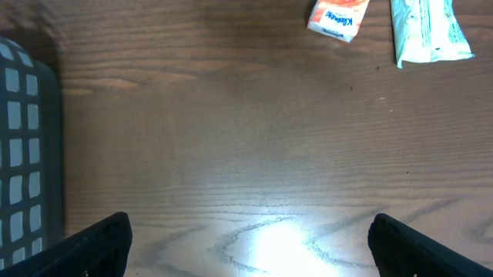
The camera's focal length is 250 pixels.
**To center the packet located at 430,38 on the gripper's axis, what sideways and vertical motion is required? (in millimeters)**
right: 198 millimeters, up: 52 millimeters

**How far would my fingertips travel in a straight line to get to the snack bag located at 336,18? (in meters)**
0.254 meters

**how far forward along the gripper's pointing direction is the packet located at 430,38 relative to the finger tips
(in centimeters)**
22.1 centimeters

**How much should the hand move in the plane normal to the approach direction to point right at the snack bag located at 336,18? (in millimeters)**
right: 94 millimeters, up: 71 millimeters

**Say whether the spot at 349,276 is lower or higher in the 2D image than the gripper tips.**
lower

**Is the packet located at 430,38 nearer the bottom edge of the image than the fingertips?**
no

